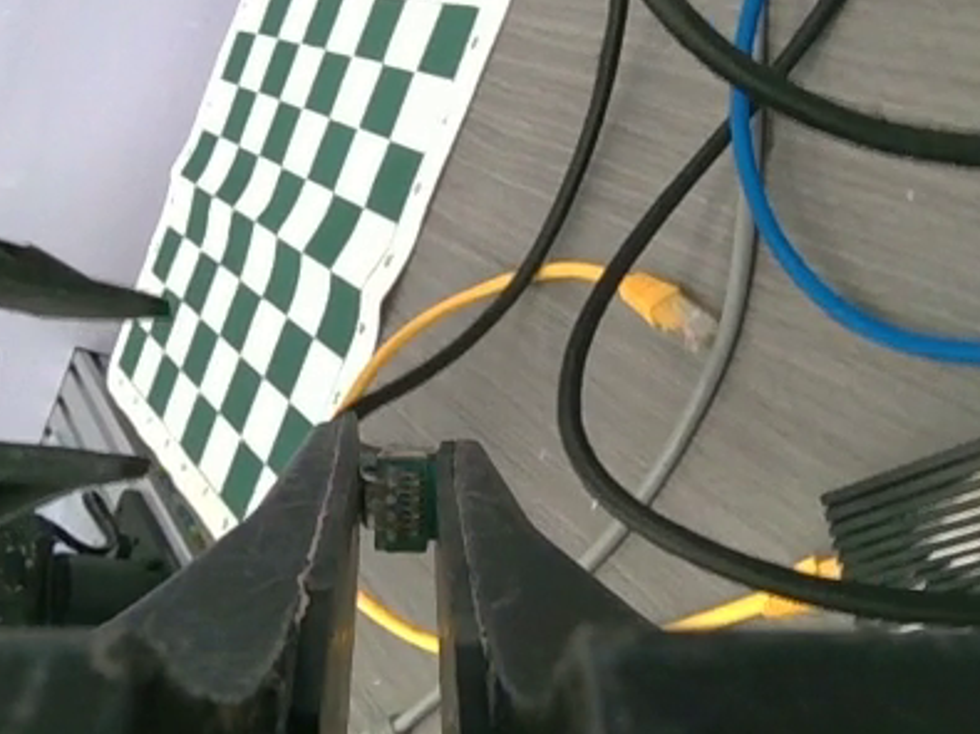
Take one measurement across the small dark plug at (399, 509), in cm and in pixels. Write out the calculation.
Actual span ~ 1.3 cm
Edge pixels: (397, 456), (401, 552)
Span in pixels = sqrt((401 - 397)**2 + (552 - 456)**2) = 96 px
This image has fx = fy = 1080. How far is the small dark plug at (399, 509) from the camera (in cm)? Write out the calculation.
Depth = focal length * actual span / span in pixels = 1080 * 1.3 / 96 = 14.6 cm
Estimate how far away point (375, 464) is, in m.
0.139
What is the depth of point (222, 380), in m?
0.644
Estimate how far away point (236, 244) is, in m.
0.671
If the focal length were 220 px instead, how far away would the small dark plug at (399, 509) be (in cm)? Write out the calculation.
Depth = focal length * actual span / span in pixels = 220 * 1.3 / 96 = 3.0 cm
